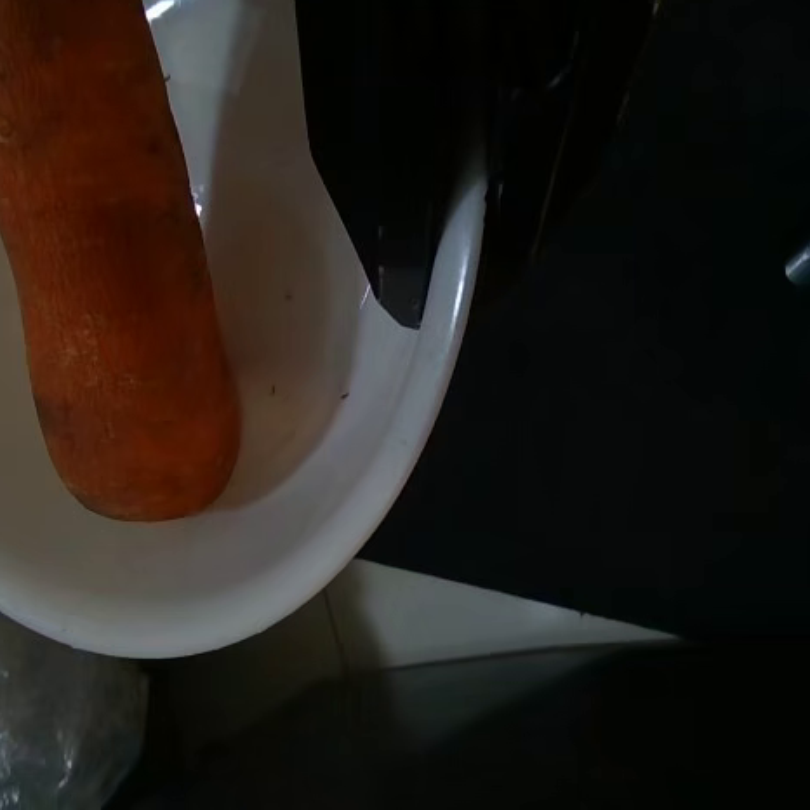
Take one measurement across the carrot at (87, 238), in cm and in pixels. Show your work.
Real size ≈ 3.0 cm
Edges: (9, 259), (194, 211)
Apparent size = √((194 - 9)² + (259 - 211)²) = 191 px
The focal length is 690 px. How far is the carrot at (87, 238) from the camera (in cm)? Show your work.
Distance from the camera = focal length · real size / apparent size = 690 · 3.0 / 191 = 10.8 cm
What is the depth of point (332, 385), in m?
0.12
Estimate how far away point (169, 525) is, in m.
0.12
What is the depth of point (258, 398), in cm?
13.5
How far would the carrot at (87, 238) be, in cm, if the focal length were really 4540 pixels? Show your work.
Distance from the camera = focal length · real size / apparent size = 4540 · 3.0 / 191 = 71.3 cm
